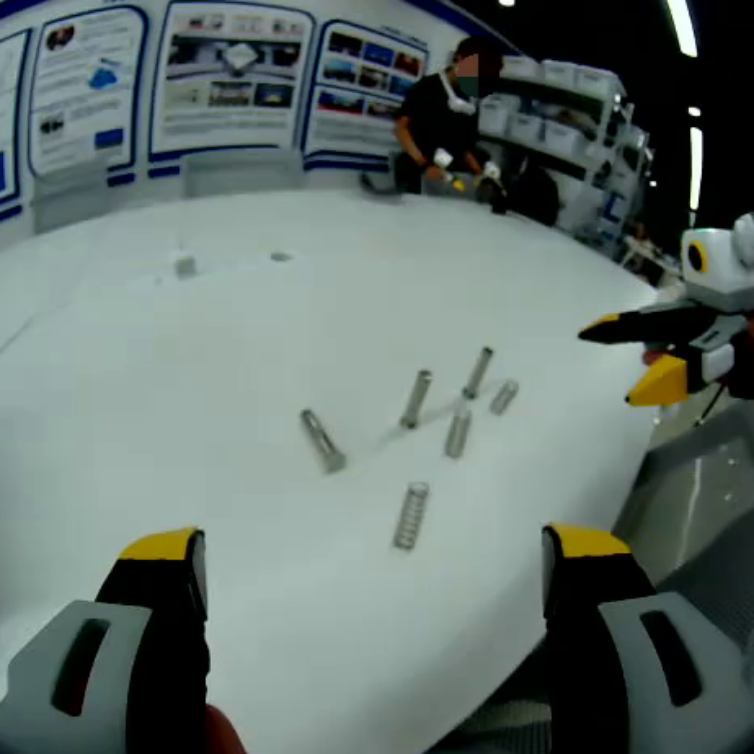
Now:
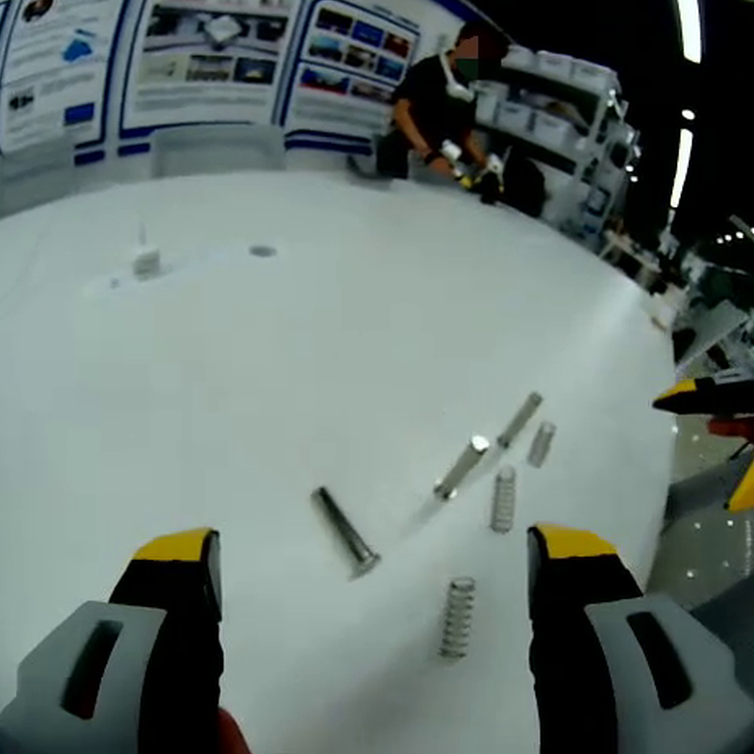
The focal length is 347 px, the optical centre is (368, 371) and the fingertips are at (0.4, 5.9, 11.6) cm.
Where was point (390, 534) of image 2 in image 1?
[361, 448]
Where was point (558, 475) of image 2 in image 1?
[518, 421]
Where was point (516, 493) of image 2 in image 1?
[469, 431]
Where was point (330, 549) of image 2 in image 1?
[311, 454]
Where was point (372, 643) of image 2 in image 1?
[337, 527]
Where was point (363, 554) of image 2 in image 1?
[334, 453]
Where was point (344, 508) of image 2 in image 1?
[324, 426]
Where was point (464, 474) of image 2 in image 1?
[420, 401]
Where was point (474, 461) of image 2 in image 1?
[425, 387]
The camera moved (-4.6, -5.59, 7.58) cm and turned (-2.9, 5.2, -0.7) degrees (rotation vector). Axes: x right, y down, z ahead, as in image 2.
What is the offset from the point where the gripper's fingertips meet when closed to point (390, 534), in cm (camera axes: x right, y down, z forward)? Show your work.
Same point in image 1: (361, 448)
Lens distortion: too large to triangulate
Depth by eye: about 20.4 cm
Right of the camera: about 1.5 cm
Down from the camera: about 10.4 cm
Offset = (right, down, depth) - fingertips = (1.5, 10.4, 20.4) - (0.4, 5.9, 11.6) = (1.1, 4.5, 8.8) cm
Between the fingers? no
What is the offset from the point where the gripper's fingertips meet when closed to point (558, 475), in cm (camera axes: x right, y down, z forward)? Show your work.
Same point in image 1: (518, 421)
Lens distortion: too large to triangulate
Depth by eye: about 27.3 cm
Right of the camera: about 17.5 cm
Down from the camera: about 9.5 cm
Offset = (right, down, depth) - fingertips = (17.5, 9.5, 27.3) - (0.4, 5.9, 11.6) = (17.1, 3.6, 15.7) cm
Between the fingers? no
